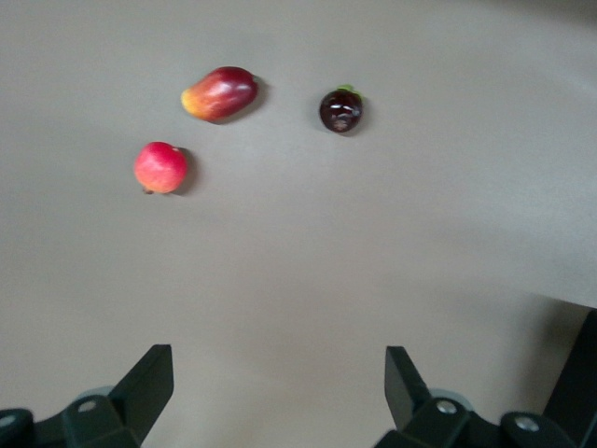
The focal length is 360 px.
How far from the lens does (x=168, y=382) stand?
0.481ft

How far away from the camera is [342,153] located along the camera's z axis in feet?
1.809

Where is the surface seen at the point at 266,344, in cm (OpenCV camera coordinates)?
(-6.0, 20.0, 61.9)

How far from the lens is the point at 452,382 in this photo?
559mm

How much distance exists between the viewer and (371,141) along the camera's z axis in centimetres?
54.1

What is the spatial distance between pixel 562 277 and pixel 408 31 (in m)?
0.413

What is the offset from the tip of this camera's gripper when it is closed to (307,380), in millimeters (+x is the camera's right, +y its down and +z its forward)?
(20, 196, 447)

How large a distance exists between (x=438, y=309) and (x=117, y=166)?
592mm

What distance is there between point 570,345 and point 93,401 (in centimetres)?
62.0

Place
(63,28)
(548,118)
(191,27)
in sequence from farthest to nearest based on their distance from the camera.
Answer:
(63,28) → (191,27) → (548,118)

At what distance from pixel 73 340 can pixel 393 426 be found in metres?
0.621

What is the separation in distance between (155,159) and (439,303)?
1.592 ft

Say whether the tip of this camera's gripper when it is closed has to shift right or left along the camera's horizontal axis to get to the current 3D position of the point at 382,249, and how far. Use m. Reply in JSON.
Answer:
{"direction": "right", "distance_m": 0.136}

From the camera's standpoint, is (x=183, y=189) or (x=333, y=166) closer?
(x=333, y=166)

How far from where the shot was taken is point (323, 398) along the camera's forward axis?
60.9 cm

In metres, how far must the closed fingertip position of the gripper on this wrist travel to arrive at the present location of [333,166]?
0.427

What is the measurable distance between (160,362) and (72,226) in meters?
0.656

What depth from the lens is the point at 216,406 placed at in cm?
65.6

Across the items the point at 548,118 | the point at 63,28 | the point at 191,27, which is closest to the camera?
the point at 548,118

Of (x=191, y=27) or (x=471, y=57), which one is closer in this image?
(x=471, y=57)

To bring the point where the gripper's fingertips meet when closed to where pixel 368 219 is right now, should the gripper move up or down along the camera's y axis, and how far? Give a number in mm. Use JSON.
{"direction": "up", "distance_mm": 75}

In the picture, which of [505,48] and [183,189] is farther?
[183,189]

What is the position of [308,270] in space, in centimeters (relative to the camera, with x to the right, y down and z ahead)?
(1.1, 6.8, 58.6)

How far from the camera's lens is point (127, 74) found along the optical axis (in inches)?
24.04

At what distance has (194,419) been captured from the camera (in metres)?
0.669

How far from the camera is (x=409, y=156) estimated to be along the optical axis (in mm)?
532

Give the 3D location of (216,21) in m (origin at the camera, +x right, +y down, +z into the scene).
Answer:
(-0.134, -0.328, 0.568)
